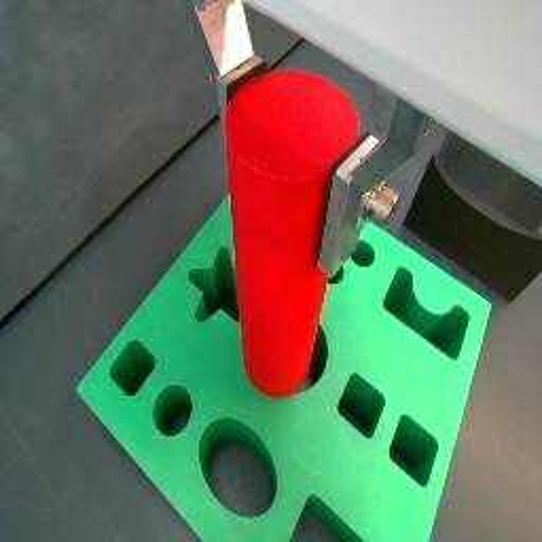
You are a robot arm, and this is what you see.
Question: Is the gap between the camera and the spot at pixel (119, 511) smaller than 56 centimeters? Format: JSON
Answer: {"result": true}

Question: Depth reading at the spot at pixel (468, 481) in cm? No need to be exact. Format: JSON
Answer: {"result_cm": 25}

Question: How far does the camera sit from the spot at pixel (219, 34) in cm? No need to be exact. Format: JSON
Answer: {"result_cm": 12}

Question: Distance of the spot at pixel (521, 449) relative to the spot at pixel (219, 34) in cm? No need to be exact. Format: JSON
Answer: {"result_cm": 32}

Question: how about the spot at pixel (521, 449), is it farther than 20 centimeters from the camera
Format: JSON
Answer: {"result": true}

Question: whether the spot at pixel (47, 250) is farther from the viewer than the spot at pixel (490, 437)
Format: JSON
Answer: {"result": true}

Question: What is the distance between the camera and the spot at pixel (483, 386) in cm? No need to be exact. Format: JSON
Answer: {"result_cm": 29}

